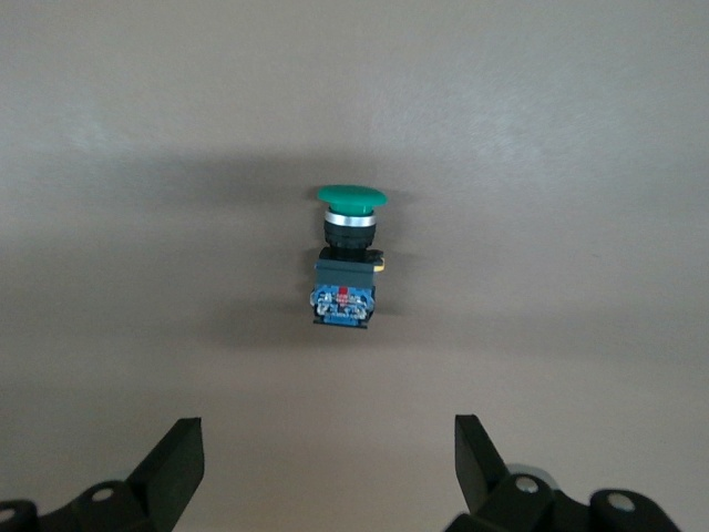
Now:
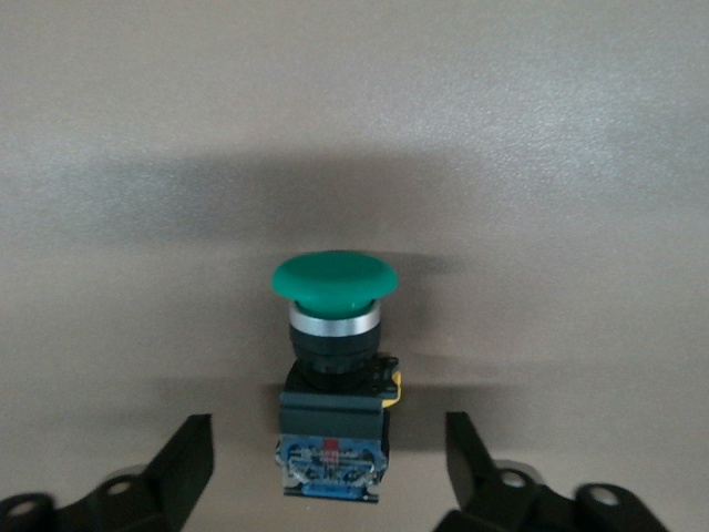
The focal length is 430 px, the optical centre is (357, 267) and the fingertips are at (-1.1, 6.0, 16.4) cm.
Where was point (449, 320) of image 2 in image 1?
[415, 232]
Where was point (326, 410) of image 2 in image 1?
[342, 270]
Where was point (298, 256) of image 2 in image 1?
[329, 185]
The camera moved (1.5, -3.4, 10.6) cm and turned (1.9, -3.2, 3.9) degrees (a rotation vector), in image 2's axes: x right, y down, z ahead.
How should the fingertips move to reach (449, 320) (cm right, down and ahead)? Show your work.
In image 1: (415, 232)
Lens distortion: small
With the camera's turn undone = (415, 232) rotated by (-1.9, 3.2, -3.9) degrees = (437, 241)
Parallax in y = 241 - 320 = -79 px
Pixels from centre = 241 - 267 = -26 px
Depth = (focal length * move down - pixels from centre * move ahead) / parallax = (430 * (-3.4) - (-26) * 10.6) / (-79) = (-1462 - (-275.6)) / (-79) = -1186.4 / (-79) = 15.0 cm
Right of the camera = (x - centre x) * depth / focal length = (449 - 357) * 15.0 / 430 = 3.2 cm
Down from the camera = (y - centre y) * depth / focal length = (320 - 267) * 15.0 / 430 = 1.8 cm
Offset = (right, down, depth) - fingertips = (3.2, 1.8, 15.0) - (-1.1, 6.0, 16.4) = (4.3, -4.2, -1.4) cm
Between the fingers? no
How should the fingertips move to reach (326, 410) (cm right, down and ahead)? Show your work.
In image 1: (342, 270)
Lens distortion: small
With the camera's turn undone = (342, 270) rotated by (-1.9, 3.2, -3.9) degrees = (367, 284)
Parallax in y = 284 - 410 = -126 px
Pixels from centre = 284 - 267 = 17 px
Depth = (focal length * move down - pixels from centre * move ahead) / parallax = (430 * (-3.4) - 17 * 10.6) / (-126) = (-1462 - 180.2) / (-126) = -1642.2 / (-126) = 13.0 cm
Right of the camera = (x - centre x) * depth / focal length = (326 - 357) * 13.0 / 430 = -0.9 cm
Down from the camera = (y - centre y) * depth / focal length = (410 - 267) * 13.0 / 430 = 4.3 cm
Offset = (right, down, depth) - fingertips = (-0.9, 4.3, 13.0) - (-1.1, 6.0, 16.4) = (0.2, -1.7, -3.4) cm
Between the fingers? no
